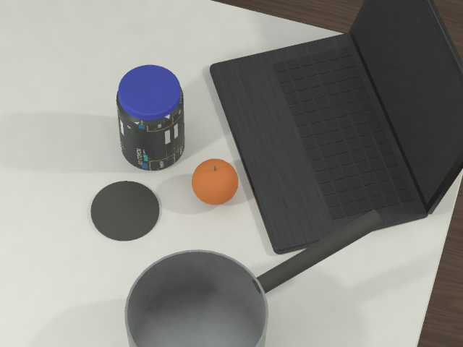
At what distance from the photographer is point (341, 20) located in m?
2.991

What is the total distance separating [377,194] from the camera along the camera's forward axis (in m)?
1.851

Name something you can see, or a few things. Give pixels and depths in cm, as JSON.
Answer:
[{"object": "laptop", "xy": [349, 123], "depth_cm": 191.1}, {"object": "coaster", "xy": [124, 210], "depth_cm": 184.3}]

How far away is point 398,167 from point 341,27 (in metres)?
1.149

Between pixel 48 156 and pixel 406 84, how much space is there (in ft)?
1.600

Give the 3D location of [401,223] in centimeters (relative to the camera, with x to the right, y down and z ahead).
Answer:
(22.2, 6.5, 183.7)

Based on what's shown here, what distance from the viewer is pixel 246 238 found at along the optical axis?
1828 millimetres

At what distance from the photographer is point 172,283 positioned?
1758 mm

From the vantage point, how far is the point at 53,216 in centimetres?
184.2

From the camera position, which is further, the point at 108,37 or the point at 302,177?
the point at 108,37

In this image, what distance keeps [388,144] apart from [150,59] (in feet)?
1.173

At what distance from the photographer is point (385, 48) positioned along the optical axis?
6.245ft

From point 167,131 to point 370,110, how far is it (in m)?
0.297

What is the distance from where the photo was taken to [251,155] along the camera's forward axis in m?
1.883

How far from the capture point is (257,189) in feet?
6.081

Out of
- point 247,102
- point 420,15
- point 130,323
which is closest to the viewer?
point 130,323

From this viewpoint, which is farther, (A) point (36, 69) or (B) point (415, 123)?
(A) point (36, 69)

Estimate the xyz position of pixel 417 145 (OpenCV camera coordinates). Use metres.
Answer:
(0.243, -0.036, 1.846)
